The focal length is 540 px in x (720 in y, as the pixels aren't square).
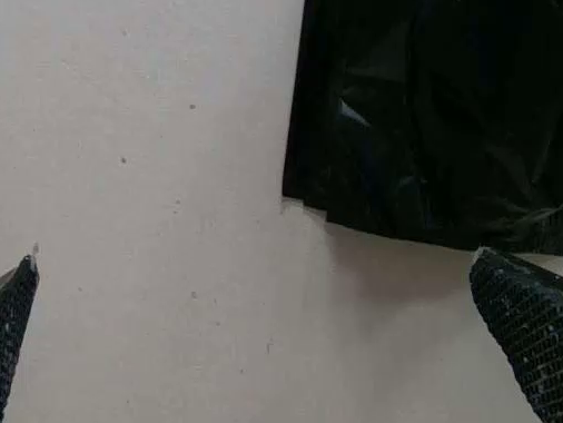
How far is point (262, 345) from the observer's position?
539 mm

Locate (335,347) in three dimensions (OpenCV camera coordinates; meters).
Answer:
(0.052, 0.102, 0.551)

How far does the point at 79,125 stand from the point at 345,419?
1.116 feet

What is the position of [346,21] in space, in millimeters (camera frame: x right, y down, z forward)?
(54, -119, 472)

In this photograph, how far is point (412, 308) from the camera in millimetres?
556

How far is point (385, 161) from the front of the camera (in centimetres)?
47.2

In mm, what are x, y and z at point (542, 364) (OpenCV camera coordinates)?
(48, 22, 109)

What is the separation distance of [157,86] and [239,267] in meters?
0.148

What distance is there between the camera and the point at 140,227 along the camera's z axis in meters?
0.500

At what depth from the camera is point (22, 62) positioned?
0.459 m

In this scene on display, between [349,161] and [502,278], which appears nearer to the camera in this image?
[502,278]

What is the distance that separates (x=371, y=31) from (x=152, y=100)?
192 millimetres

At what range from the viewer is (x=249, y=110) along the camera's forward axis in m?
0.498

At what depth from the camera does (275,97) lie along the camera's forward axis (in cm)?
49.9

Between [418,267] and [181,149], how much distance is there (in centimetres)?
24.4

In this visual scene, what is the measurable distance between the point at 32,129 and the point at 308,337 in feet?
0.984

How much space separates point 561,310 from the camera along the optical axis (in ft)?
0.336

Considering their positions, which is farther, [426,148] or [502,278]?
[426,148]

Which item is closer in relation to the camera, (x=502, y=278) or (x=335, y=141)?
(x=502, y=278)

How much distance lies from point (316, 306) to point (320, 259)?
36mm

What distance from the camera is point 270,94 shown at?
19.60 inches
